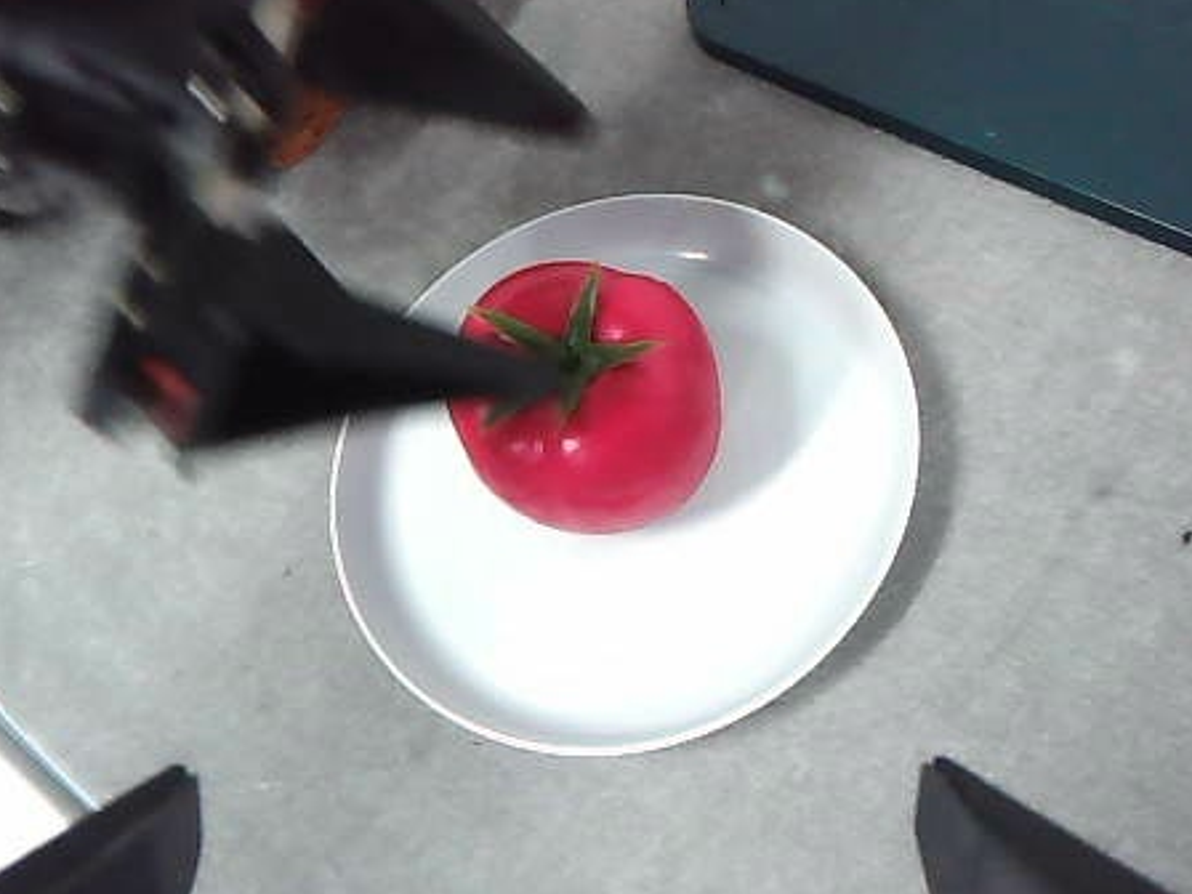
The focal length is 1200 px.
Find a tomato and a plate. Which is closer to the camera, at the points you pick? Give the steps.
Tomato: pixel (594, 400), depth ≈ 31.7 cm
Plate: pixel (754, 599), depth ≈ 35.2 cm
Comparison: 31.7 < 35.2
Closer to the camera: tomato
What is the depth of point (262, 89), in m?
0.249
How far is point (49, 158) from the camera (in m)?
0.254
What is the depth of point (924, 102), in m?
0.393
